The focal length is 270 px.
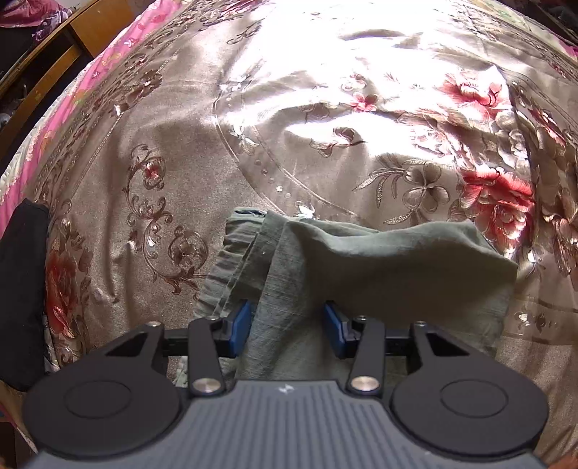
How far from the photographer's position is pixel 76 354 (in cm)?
20.8

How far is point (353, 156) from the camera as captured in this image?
0.231 metres

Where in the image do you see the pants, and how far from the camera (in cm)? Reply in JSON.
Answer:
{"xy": [361, 260], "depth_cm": 13.2}

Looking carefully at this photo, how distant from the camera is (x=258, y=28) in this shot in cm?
32.8

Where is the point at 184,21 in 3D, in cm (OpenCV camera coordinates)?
(-21.9, -48.4, 40.9)

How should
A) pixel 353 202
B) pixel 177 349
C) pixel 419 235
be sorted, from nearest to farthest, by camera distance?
pixel 177 349 → pixel 419 235 → pixel 353 202

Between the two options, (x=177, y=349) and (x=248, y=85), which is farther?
(x=248, y=85)

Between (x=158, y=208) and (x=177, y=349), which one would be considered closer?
(x=177, y=349)

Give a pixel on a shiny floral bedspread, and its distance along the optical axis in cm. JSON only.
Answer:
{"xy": [325, 108], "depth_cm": 25.4}

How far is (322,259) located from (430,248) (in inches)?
2.28

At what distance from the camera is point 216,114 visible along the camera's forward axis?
10.05 inches

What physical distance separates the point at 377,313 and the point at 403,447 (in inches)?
4.00

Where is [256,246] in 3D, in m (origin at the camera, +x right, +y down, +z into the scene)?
(-0.016, 0.002, 0.153)

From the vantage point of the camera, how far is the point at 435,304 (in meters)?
0.130

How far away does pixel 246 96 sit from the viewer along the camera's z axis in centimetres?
26.6

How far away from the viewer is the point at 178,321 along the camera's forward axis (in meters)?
0.196

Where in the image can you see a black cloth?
(21,288)

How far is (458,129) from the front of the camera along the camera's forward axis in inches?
8.80

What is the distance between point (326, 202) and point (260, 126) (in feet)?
0.340

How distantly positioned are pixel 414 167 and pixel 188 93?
0.276m
